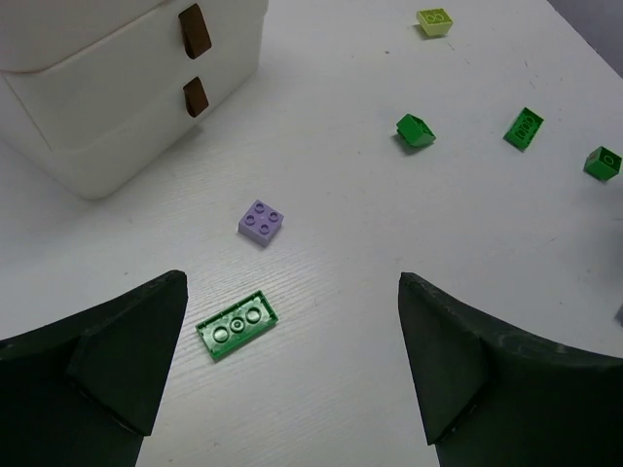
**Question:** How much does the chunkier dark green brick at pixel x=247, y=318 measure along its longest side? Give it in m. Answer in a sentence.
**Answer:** It measures roughly 0.062 meters.

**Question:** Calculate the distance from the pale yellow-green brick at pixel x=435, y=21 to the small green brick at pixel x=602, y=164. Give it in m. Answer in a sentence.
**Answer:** I get 0.300 meters.

